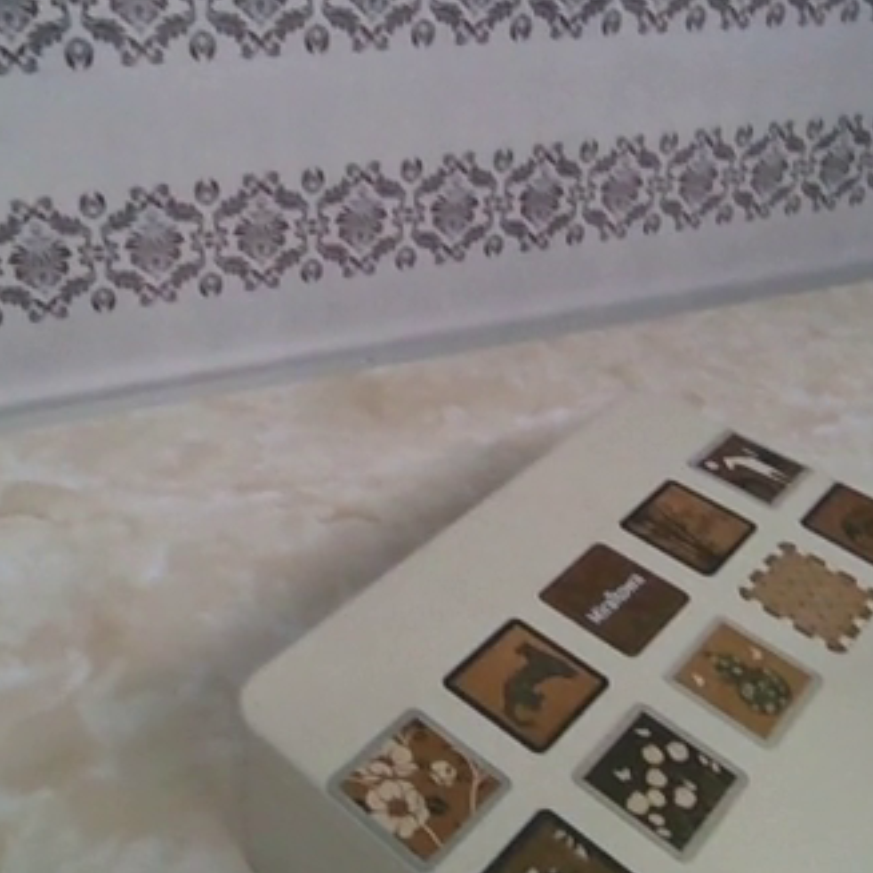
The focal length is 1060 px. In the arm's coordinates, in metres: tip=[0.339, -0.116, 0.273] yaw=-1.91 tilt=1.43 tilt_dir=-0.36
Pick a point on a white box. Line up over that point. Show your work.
White box: pixel (762, 807)
Going straight down, the gripper lands: below the picture
Offset right in the picture ≈ 0.121 m
Offset up in the picture ≈ 0.124 m
Picture right, in the arm's axes = (cos(yaw), sin(yaw)) = (cos(-1.91), sin(-1.91)) = (-0.333, -0.943)
Picture up, in the arm's axes = (-sin(yaw), cos(yaw)) = (0.943, -0.333)
Move = offset right * picture right + offset up * picture up = 0.121 * (-0.333, -0.943) + 0.124 * (0.943, -0.333) = (0.077, -0.155) m
New position = tip + move = (0.339, -0.116) + (0.077, -0.155) = (0.416, -0.271) m
Length of the move = sqrt(0.077^2 + (-0.155)^2) = 0.173 m
Already lined up (within 0.02 m)? 0.173 >= 0.02, so no
